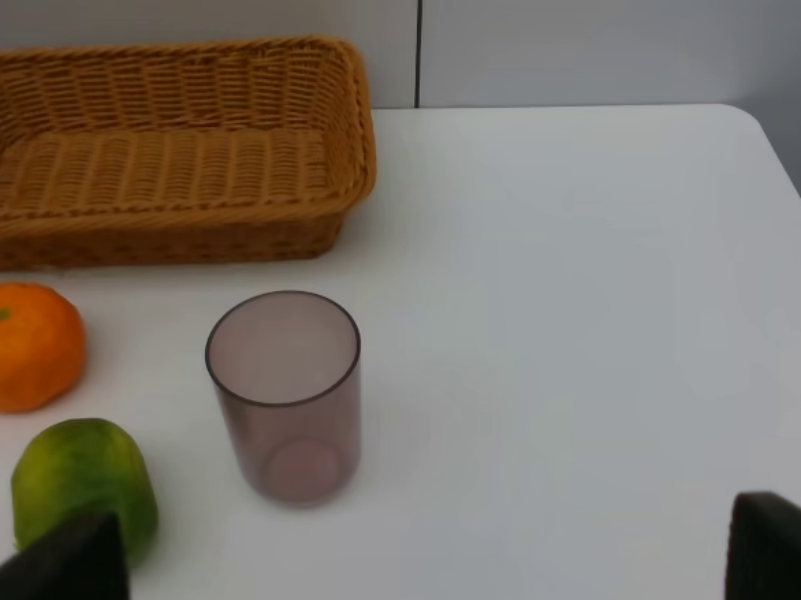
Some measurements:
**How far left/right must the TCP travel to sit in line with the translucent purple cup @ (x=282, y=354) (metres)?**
left by 0.060 metres

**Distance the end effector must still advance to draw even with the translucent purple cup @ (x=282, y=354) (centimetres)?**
27.4 centimetres

